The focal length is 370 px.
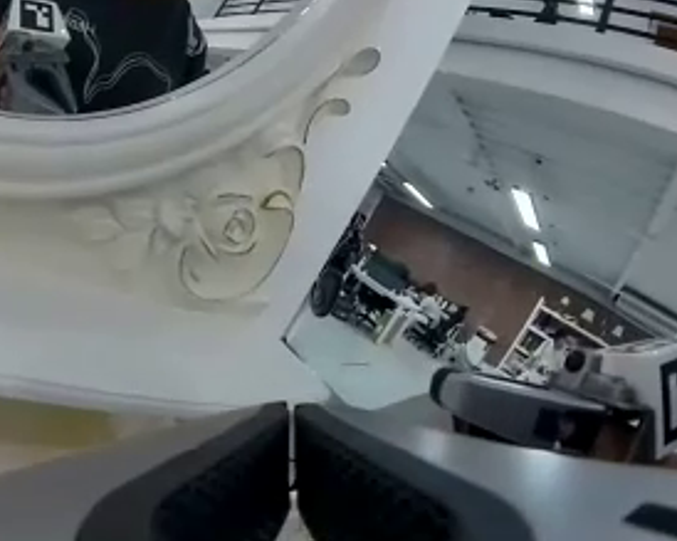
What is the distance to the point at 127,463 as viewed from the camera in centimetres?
6.6

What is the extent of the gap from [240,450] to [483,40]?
2.98 metres

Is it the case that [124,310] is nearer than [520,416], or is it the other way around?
[520,416]

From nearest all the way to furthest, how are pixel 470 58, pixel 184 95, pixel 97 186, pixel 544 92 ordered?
pixel 97 186, pixel 184 95, pixel 544 92, pixel 470 58

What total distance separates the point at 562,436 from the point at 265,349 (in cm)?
28.2

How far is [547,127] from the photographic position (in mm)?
2570

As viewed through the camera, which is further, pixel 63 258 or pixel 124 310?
pixel 124 310

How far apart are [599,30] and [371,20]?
292.8 centimetres

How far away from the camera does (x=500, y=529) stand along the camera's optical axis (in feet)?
0.17

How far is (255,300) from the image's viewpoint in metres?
0.41

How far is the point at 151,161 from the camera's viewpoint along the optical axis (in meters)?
0.24

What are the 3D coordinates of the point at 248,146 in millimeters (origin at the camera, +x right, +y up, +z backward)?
(-77, 106, -302)

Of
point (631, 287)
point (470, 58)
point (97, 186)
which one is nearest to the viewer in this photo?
point (97, 186)

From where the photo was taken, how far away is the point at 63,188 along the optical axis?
0.677 ft

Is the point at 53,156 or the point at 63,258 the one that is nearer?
the point at 53,156

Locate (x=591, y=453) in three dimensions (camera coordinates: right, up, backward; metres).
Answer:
(0.150, -0.110, -0.196)

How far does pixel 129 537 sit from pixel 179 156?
0.859ft

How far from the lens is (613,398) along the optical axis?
0.21 m

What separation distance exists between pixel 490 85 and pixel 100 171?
2.77 m

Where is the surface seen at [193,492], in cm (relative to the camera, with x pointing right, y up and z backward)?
(-2.6, -4.3, -6.4)

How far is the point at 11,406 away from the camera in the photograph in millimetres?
217

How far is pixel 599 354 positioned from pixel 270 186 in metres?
0.31

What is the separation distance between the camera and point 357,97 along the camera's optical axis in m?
0.37
